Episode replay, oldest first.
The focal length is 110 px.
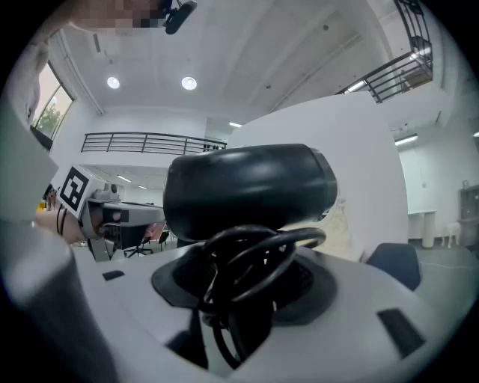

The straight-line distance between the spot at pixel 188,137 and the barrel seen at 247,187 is 4.51m.
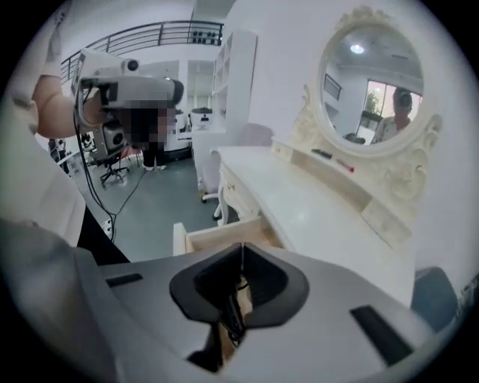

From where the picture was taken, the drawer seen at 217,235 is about 0.27m away.
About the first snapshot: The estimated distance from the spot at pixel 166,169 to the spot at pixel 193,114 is 2.60m.
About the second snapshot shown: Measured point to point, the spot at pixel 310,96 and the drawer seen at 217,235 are 0.73m apart.
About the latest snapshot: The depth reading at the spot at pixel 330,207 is 0.30m.
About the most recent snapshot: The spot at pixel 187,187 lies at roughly 1.53m from the camera.
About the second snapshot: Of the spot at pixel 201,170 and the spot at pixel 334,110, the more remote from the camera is the spot at pixel 201,170.
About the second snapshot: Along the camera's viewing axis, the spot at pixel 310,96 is 0.42m out.
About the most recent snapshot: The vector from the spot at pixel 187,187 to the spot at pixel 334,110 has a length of 1.71m.
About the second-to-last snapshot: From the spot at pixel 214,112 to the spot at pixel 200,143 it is 1.71m.
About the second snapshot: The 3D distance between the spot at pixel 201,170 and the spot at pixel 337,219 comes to 1.27m.
